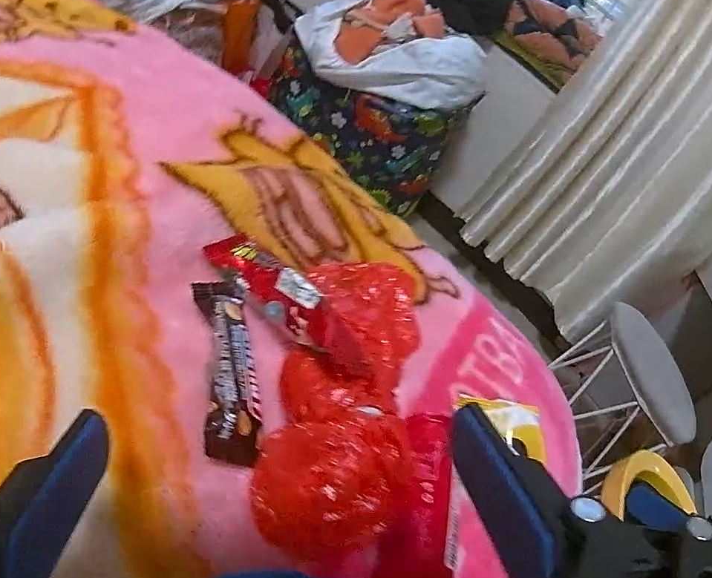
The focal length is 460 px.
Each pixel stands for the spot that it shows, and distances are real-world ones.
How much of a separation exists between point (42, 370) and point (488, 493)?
0.485ft

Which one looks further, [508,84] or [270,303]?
[508,84]

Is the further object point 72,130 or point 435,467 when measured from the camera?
point 72,130

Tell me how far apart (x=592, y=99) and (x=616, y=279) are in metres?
0.53

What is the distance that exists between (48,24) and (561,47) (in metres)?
1.34

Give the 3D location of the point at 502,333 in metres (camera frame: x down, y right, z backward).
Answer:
(0.035, 0.118, -0.353)

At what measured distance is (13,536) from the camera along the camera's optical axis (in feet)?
0.17

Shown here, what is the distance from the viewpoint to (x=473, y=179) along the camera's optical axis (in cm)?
143.7

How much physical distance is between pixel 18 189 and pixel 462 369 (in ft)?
0.95

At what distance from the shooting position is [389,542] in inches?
6.76

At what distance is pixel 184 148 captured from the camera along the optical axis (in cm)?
26.9

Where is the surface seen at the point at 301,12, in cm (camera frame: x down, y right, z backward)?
(-99.0, -15.7, -142.0)

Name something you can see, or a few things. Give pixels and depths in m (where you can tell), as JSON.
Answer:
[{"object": "red packet", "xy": [274, 291], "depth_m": 0.204}, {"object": "dark brown candy wrapper", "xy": [229, 372], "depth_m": 0.168}, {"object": "crumpled red plastic net", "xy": [333, 417]}, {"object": "red tube", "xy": [415, 521], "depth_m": 0.173}]

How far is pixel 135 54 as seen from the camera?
0.34 meters

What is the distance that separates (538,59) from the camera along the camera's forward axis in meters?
1.20

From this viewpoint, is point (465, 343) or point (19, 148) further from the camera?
point (465, 343)

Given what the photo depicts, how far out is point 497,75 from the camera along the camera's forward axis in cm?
127.8

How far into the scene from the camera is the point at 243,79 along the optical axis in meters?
1.44
